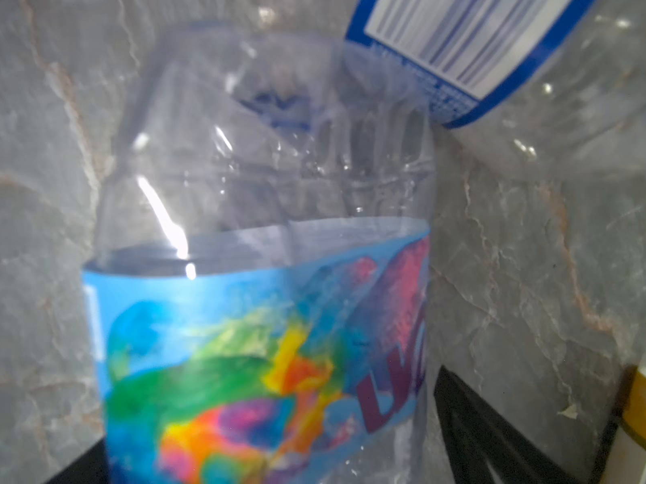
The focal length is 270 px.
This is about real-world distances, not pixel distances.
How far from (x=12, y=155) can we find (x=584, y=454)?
28.5 cm

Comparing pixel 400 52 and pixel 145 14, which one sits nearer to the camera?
pixel 400 52

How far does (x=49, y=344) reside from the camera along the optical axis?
93 mm

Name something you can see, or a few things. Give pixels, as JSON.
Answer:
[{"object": "clear multicoloured-label plastic bottle", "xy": [257, 326]}]

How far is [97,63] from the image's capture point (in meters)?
0.083

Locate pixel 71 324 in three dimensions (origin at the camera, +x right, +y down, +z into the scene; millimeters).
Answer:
(-89, 27, 93)

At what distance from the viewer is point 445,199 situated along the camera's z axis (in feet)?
0.382

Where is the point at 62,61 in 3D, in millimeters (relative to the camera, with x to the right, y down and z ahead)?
(-82, -53, 81)

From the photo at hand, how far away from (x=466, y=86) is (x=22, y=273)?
0.144m

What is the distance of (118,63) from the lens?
0.084m

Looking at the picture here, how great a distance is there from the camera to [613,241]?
0.140 meters

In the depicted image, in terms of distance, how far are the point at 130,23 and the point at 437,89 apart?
97 mm

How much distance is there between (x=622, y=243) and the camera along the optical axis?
0.141 m

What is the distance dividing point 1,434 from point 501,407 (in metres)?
0.206

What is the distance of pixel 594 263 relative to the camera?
0.139 m

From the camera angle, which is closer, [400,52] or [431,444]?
[400,52]

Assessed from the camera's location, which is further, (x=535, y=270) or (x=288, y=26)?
(x=535, y=270)

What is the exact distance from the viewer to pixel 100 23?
81 millimetres
